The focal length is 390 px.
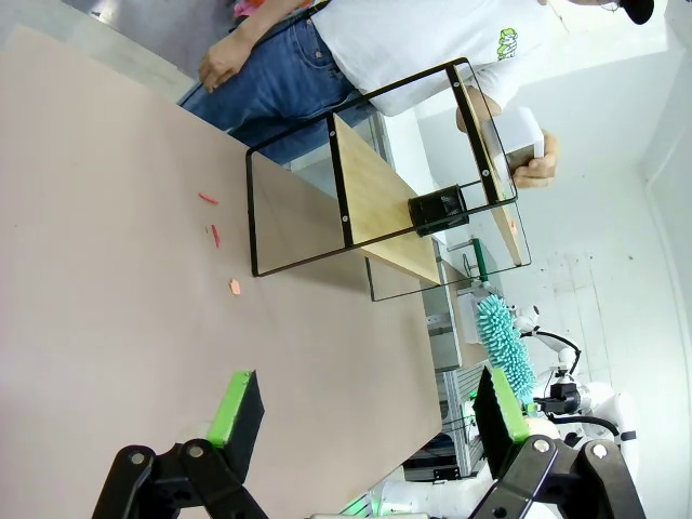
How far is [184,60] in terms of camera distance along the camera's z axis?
1378 millimetres

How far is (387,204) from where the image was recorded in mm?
621

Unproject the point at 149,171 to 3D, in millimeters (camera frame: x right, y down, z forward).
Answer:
(-250, -133, 422)

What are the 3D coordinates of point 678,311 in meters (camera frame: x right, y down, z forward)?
(2.978, 0.294, 2.695)

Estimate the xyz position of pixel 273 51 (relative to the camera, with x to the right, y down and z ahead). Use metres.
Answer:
(-0.154, -0.436, 0.647)

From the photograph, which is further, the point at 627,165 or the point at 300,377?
the point at 627,165

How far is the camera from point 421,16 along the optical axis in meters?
0.590

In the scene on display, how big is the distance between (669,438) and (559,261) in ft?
6.682

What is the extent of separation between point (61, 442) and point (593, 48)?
2.771 meters

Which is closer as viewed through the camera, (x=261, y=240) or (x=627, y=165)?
(x=261, y=240)

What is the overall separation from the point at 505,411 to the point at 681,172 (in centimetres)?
381.4

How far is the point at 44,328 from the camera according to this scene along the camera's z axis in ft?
0.874

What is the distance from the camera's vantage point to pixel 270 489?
0.452m

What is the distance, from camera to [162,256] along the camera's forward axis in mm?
414

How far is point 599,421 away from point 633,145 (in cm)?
323.9

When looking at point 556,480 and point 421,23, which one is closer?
point 556,480

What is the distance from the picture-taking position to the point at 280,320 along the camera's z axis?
0.582 meters

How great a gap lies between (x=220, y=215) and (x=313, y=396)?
31.0cm

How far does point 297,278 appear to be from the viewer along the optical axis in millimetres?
650

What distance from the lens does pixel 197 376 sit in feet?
1.355

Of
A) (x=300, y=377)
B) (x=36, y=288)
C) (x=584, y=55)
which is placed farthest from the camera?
(x=584, y=55)

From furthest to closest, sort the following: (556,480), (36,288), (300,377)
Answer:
(300,377) > (36,288) > (556,480)

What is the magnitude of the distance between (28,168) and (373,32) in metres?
0.594
